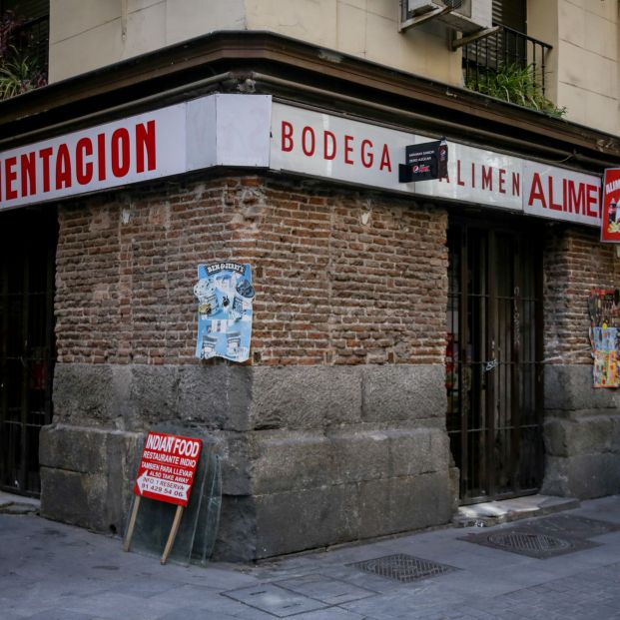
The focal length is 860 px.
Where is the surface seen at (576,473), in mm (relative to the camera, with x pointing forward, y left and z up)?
(10258, -3184, -1956)

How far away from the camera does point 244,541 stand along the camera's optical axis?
7.04m

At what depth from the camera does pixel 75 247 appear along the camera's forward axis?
28.7ft

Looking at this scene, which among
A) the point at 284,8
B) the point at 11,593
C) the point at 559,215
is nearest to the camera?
the point at 11,593

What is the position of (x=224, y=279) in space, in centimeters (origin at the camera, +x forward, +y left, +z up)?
(728, 73, 26)

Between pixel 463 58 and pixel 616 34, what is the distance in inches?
113

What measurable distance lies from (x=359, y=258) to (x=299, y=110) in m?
1.54

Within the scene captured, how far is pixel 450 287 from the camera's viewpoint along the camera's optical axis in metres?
9.54

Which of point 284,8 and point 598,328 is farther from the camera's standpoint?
point 598,328

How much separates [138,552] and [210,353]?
6.12 ft

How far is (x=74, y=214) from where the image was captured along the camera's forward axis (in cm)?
880

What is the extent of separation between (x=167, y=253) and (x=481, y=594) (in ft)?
13.0

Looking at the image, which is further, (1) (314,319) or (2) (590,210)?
(2) (590,210)

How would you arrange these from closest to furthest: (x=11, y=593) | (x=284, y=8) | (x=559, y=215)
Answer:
(x=11, y=593) → (x=284, y=8) → (x=559, y=215)

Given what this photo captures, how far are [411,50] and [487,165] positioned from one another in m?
1.43

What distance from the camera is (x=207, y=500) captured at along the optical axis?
23.6 feet

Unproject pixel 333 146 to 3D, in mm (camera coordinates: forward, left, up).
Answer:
(7543, -210, 1438)

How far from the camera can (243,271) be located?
7.20 m

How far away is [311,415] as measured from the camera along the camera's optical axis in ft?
24.7

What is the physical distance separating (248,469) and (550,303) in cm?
510

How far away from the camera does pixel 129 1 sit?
820cm

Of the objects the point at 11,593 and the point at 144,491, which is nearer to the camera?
the point at 11,593

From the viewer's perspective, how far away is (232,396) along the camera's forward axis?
23.5 feet
